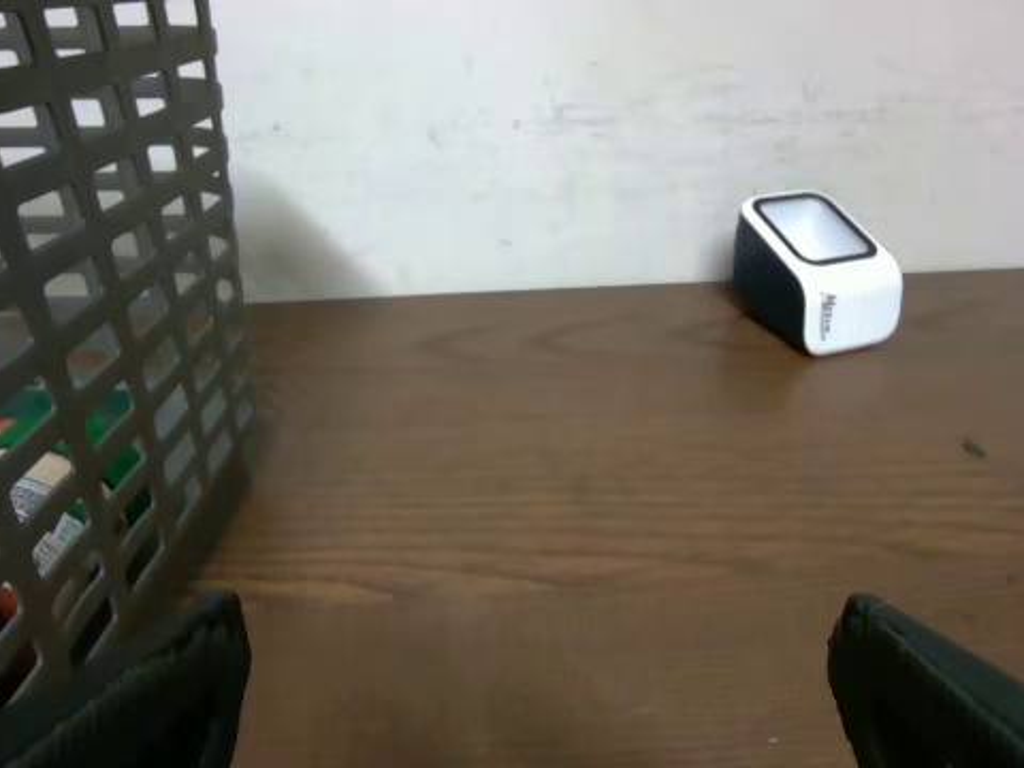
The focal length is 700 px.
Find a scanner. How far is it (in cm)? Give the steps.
Pixel: (820, 274)
Edge pixels: (732, 274), (901, 274)
Size in the image = 901 - 732 = 169 px
Actual size ≈ 12.4 cm
Distance = focal length · actual size / size in the image = 700 · 12.4 / 169 = 51.4 cm
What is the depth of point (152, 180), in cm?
25.6
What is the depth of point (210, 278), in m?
0.31
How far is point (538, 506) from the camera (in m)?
0.37
